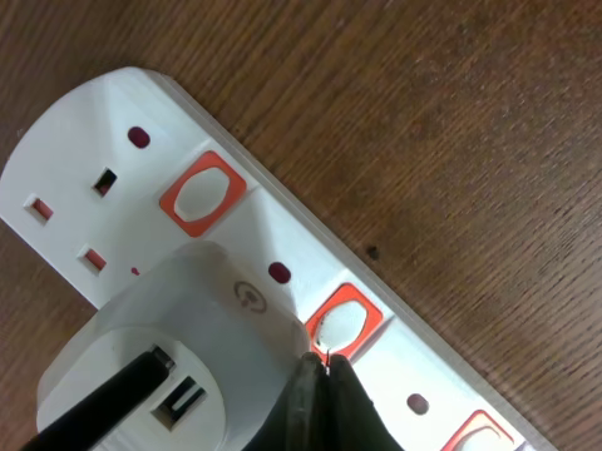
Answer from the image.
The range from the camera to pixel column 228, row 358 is 8.9 centimeters.
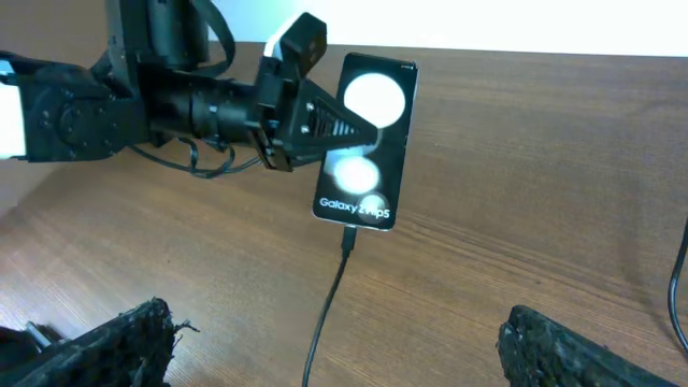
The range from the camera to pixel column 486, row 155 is 49.9 centimeters.
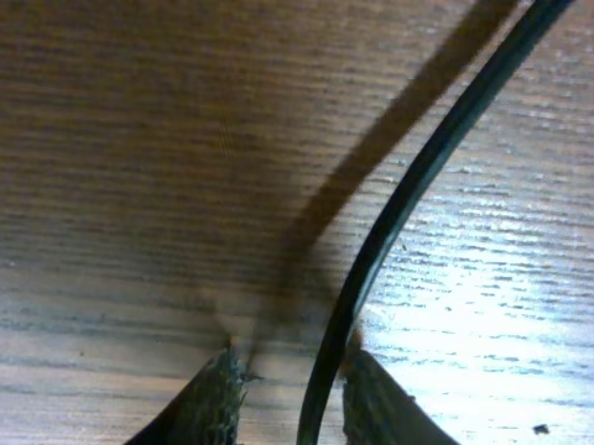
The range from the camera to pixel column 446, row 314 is 9.2 centimeters.
